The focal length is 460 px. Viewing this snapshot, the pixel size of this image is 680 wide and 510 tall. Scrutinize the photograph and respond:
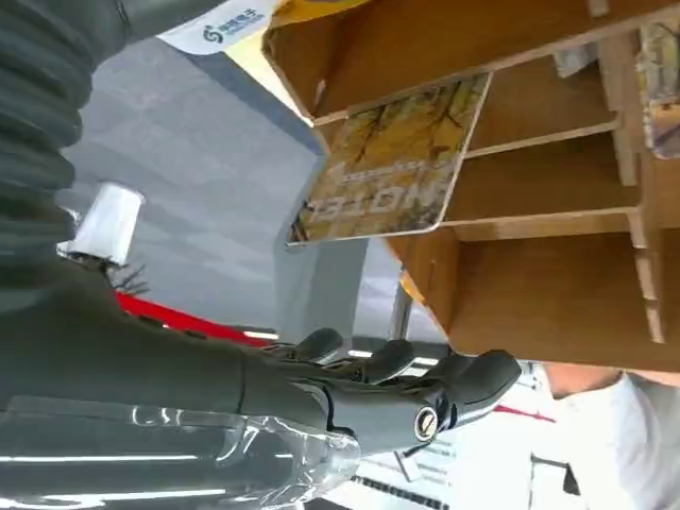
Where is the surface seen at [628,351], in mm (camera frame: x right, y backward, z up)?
(114, -170, -38)

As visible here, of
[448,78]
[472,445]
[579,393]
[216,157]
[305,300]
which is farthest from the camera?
[472,445]

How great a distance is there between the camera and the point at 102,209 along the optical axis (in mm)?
2876

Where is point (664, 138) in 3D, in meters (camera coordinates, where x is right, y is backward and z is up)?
(0.114, -0.151, 0.041)

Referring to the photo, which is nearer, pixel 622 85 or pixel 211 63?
pixel 622 85

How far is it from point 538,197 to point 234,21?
0.495 feet

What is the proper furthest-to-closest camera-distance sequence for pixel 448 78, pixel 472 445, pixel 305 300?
pixel 472 445 > pixel 305 300 > pixel 448 78

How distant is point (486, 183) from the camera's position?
0.538 ft

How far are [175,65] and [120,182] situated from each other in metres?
1.370

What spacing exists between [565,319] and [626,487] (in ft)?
1.928

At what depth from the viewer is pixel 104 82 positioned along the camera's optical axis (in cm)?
178.5

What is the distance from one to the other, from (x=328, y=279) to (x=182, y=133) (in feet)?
3.733

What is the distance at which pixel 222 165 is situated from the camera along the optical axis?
225.5 cm

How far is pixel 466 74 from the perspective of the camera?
0.416 feet

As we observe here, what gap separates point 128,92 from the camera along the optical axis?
5.982 feet

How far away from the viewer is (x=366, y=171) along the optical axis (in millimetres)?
131

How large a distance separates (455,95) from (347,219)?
0.153 ft

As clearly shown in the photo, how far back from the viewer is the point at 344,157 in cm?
14.3

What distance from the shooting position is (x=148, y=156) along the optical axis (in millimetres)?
2351

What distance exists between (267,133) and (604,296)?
1809 mm

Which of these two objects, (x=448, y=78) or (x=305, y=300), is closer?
(x=448, y=78)

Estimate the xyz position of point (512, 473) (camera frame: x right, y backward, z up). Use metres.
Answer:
(1.933, -4.950, -2.446)

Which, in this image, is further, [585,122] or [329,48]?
[329,48]
